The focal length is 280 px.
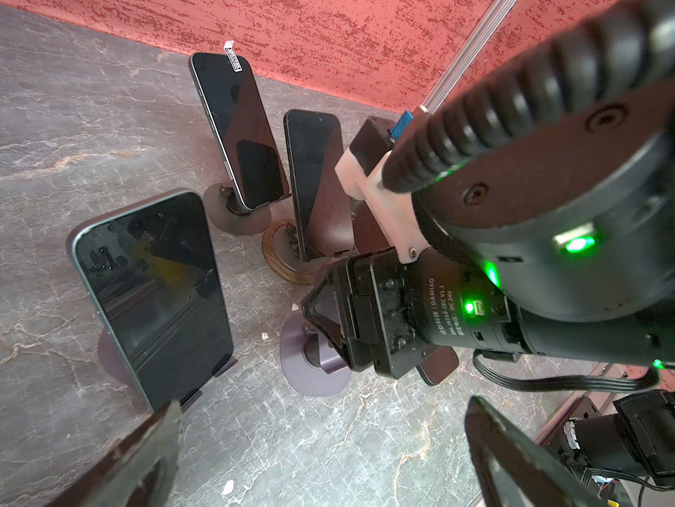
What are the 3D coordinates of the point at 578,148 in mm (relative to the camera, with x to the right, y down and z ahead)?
(53, -22, 65)

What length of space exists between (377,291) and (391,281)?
0.042 feet

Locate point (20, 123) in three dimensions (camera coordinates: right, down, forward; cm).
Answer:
(-33.5, -12.8, 28.3)

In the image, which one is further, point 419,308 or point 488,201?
point 419,308

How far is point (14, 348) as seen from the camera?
7.65 inches

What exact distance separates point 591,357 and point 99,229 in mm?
217

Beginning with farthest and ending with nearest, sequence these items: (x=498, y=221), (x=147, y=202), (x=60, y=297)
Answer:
(x=60, y=297) → (x=147, y=202) → (x=498, y=221)

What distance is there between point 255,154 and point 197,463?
0.27 m

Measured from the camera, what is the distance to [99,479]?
62 mm

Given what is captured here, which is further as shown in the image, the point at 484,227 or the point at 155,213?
the point at 155,213

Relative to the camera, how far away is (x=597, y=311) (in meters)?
0.08

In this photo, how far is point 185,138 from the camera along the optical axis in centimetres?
38.2

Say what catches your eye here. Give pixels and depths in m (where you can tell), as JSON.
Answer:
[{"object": "purple round-based metal stand", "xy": [311, 372], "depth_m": 0.292}, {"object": "slim dark glass phone", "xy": [438, 366]}]

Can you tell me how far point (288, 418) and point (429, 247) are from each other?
0.636 ft

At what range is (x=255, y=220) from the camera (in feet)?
1.19

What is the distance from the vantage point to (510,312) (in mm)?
130

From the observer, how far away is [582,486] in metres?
0.06

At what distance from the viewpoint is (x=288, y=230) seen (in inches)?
14.40
